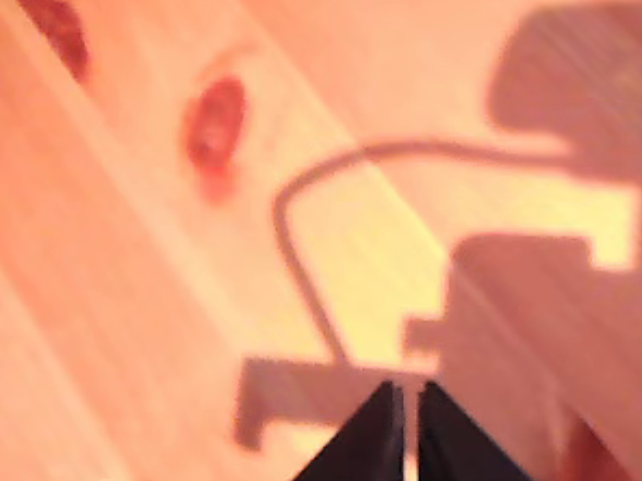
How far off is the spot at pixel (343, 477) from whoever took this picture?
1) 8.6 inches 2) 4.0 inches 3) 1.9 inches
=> 2)
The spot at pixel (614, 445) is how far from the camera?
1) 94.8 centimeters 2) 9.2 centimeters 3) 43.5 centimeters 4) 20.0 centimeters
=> 4)
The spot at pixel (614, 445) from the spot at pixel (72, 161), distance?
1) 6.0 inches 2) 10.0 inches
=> 1)
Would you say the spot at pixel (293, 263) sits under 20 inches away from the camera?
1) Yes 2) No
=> 1)
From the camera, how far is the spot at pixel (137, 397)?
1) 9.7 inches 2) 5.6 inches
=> 1)
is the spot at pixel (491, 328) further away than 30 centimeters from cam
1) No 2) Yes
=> 1)
